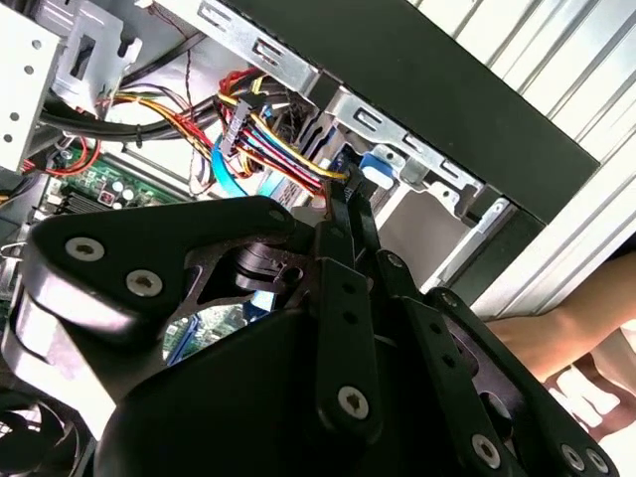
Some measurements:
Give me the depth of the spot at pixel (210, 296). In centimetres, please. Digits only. 10.3
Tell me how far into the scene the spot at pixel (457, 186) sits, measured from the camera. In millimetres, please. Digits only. 181
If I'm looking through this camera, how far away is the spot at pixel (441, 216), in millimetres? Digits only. 251
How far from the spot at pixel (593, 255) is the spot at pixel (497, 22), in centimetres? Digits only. 27.1
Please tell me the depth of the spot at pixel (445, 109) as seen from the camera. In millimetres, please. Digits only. 159
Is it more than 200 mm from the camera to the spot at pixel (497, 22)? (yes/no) Yes.
